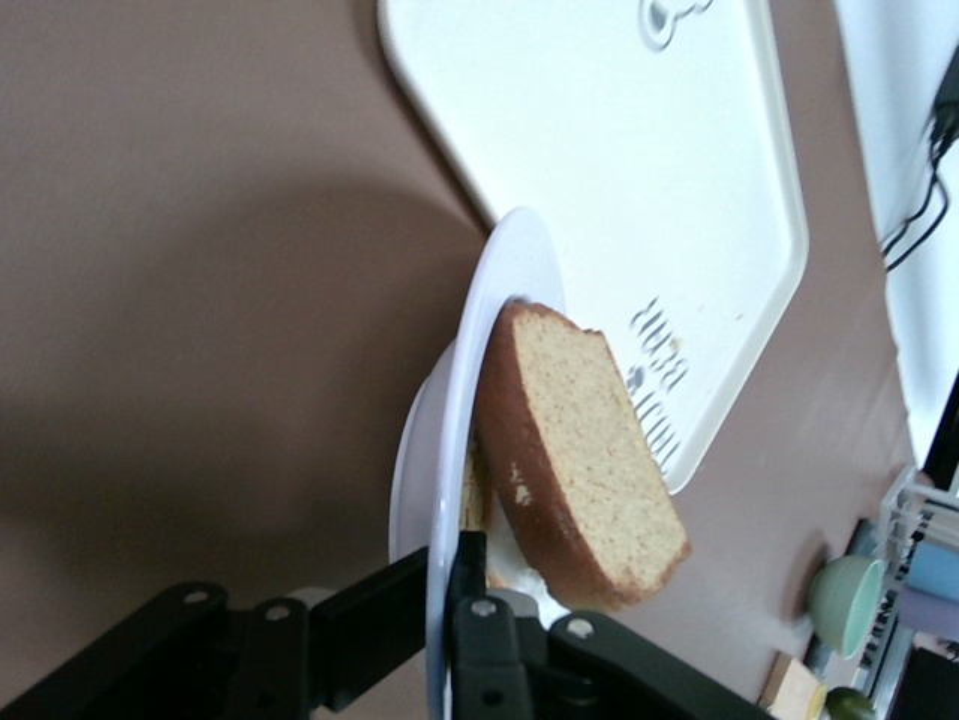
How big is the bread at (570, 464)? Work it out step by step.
Actual span ~ 9.6 cm
Opposite edges: (504, 307), (629, 605)
Apparent span = sqrt((629 - 504)**2 + (605 - 307)**2) = 323 px
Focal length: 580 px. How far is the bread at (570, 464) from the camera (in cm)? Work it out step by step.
Distance = focal length * actual span / apparent span = 580 * 9.6 / 323 = 17.2 cm
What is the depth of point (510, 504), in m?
0.173
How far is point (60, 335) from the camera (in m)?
0.169
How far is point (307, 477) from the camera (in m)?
0.234
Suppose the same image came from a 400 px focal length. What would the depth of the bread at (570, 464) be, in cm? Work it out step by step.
Distance = focal length * actual span / apparent span = 400 * 9.6 / 323 = 11.9 cm
